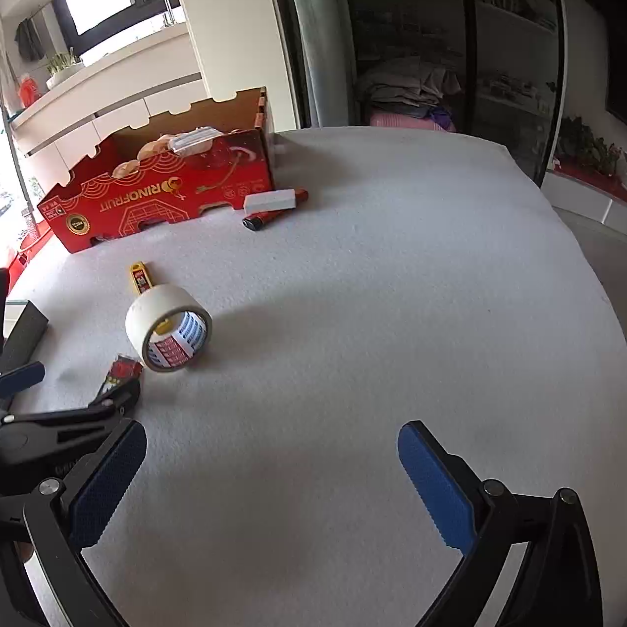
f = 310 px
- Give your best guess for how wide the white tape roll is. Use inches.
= 2
